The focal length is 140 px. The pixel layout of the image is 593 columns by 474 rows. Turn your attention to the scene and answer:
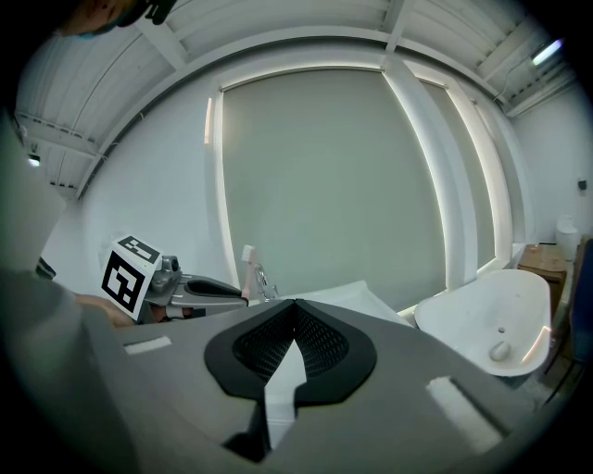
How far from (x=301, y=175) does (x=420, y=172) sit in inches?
35.03

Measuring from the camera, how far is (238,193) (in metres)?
0.843

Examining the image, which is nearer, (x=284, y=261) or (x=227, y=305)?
(x=227, y=305)

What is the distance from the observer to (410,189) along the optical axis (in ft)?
2.615

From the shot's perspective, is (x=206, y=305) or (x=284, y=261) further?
(x=284, y=261)

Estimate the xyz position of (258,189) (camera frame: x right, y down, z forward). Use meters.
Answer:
(-0.238, -0.273, 0.838)

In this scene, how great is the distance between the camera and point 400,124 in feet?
2.614

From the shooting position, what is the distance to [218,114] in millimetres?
835

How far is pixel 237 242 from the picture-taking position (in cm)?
84.2

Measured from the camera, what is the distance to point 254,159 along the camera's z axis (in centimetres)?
84.0

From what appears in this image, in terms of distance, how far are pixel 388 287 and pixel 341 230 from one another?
1.678 ft

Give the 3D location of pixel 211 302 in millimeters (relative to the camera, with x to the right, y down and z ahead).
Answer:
(-108, 88, 151)

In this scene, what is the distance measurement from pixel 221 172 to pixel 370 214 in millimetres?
1011

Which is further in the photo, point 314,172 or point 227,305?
point 314,172

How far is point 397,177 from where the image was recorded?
801 millimetres

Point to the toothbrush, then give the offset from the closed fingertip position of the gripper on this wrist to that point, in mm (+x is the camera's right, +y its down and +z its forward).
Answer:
(250, 274), offset (-63, 10, 94)

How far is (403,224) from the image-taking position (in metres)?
0.799

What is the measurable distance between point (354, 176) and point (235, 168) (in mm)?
774
